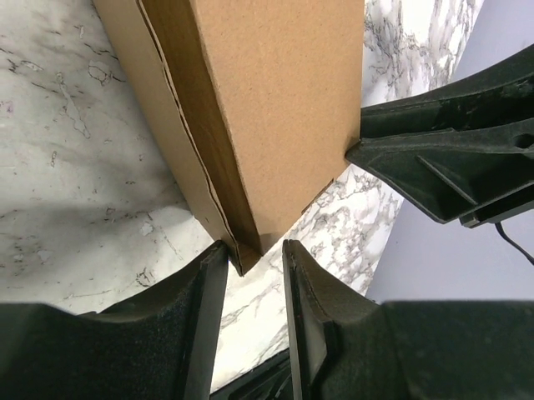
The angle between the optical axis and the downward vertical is 57 degrees.
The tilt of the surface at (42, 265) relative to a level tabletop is 0 degrees.
